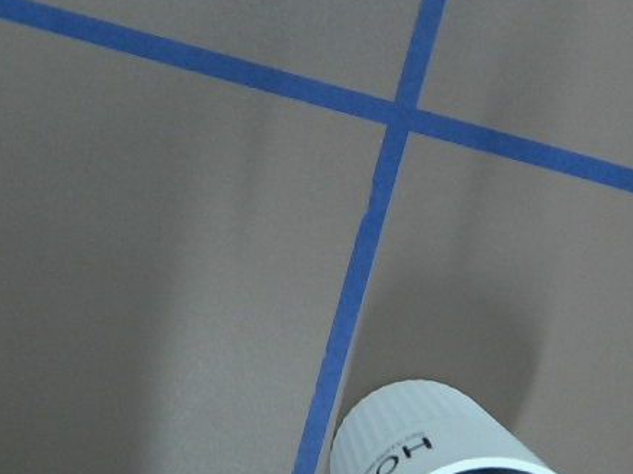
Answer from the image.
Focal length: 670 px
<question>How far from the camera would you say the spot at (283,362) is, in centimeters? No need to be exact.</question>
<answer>29</answer>
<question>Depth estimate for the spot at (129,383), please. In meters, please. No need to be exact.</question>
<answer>0.29</answer>
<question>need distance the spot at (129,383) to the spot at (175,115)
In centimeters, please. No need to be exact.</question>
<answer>12</answer>
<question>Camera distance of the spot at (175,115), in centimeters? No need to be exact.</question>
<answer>28</answer>
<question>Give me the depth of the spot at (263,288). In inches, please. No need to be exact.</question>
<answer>11</answer>
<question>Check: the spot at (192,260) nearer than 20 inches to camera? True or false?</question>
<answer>True.</answer>
